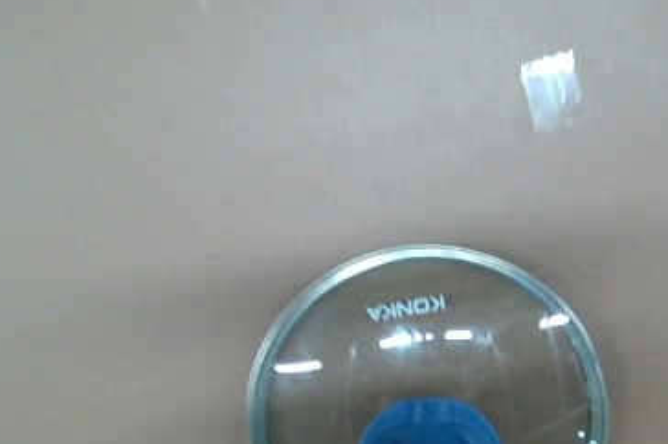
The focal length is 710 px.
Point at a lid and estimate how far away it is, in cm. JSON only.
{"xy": [428, 406], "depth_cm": 30.5}
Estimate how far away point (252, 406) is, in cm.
33.7
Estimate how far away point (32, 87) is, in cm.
31.5
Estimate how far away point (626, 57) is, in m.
0.313
